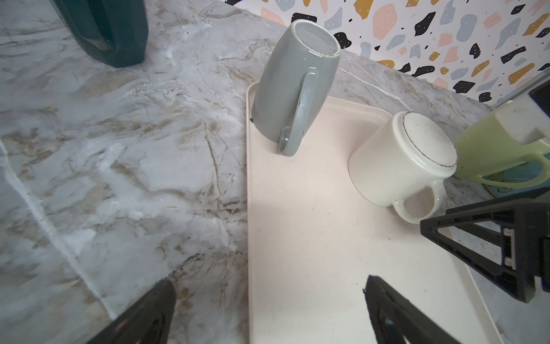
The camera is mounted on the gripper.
If a vertical line swept across the image from left to right, which would it hit last: the grey mug at (298, 74) or the white mug at (405, 159)?
Answer:
the white mug
Cropping slivers off the image's upper edge, which object is lost sooner, the handle at (293, 132) or the grey mug at (298, 74)?
Answer:
the grey mug
Does a band rising from the image's bottom edge touch the grey mug at (298, 74) before it touches the handle at (293, 132)?
Answer:
no
